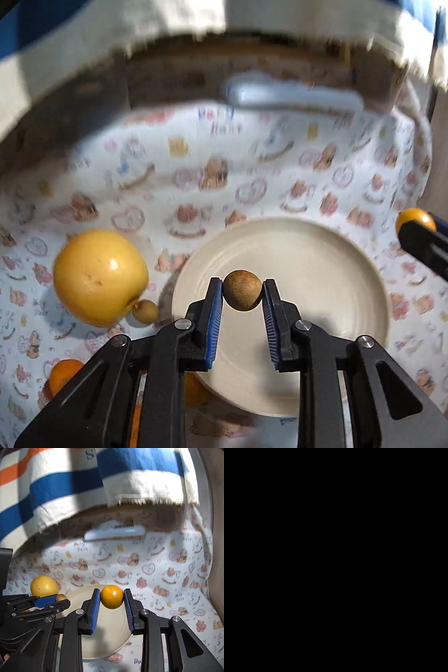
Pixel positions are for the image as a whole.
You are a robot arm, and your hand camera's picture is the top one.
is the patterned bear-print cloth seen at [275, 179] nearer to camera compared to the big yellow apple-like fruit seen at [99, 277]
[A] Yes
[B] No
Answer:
B
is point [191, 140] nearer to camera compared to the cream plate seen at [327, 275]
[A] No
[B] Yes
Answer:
B
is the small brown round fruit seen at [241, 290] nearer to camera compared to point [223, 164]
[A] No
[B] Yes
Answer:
B
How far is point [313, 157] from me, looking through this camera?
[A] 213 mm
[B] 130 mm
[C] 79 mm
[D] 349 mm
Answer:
A
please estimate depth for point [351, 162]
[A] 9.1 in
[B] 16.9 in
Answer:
A
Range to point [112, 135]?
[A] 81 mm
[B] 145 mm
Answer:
B
